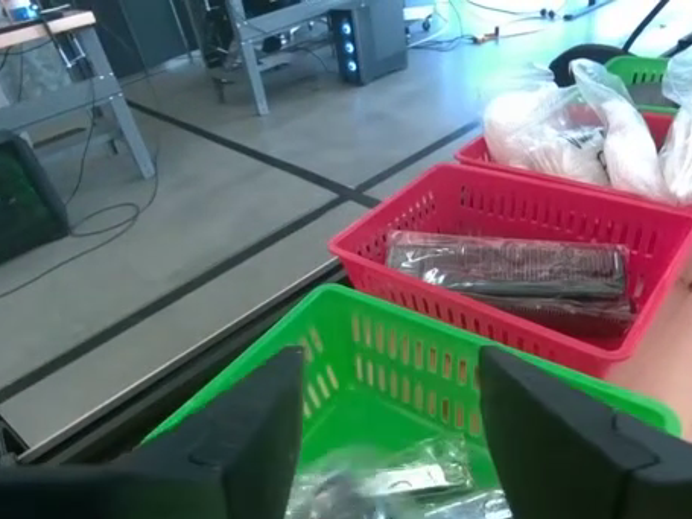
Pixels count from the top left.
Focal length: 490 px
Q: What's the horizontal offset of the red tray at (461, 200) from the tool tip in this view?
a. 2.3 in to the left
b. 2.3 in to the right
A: b
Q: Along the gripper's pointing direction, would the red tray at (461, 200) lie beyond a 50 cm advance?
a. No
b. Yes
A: a
